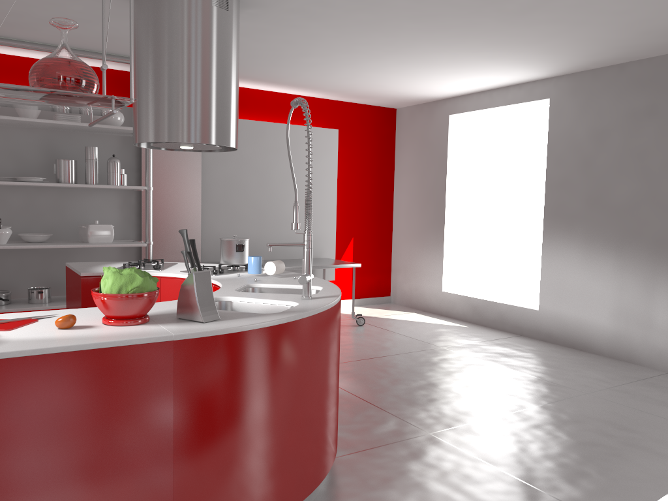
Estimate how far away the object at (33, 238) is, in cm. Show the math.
Edges: (19, 235), (51, 235)
Actual size ~ 28.2 cm
Size in pixels = 51 - 19 = 32 px
Focal length ~ 580 px
Depth = focal length * actual size / size in pixels = 580 * 28.2 / 32 = 511.1 cm
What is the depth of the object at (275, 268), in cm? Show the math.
Edges: (264, 268), (285, 267)
Actual size ~ 12.3 cm
Size in pixels = sqrt((285 - 264)**2 + (268 - 267)**2) = 21 px
Depth = focal length * actual size / size in pixels = 580 * 12.3 / 21 = 339.7 cm
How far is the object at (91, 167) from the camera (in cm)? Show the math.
Edges: (91, 146), (91, 184)
Actual size ~ 33.4 cm
Size in pixels = 184 - 146 = 38 px
Depth = focal length * actual size / size in pixels = 580 * 33.4 / 38 = 509.8 cm
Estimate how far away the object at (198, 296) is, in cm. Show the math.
Edges: (198, 270), (198, 322)
Actual size ~ 18.8 cm
Size in pixels = 322 - 270 = 52 px
Depth = focal length * actual size / size in pixels = 580 * 18.8 / 52 = 209.7 cm
